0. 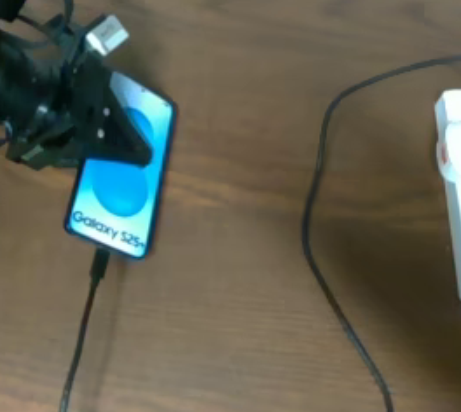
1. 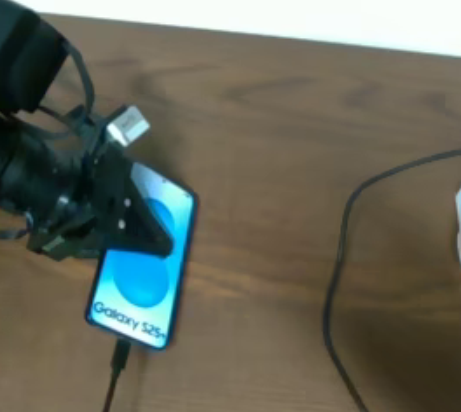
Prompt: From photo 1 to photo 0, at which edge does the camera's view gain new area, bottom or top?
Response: Bottom

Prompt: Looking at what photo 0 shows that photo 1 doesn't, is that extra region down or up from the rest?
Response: Down

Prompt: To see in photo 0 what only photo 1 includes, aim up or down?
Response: Up

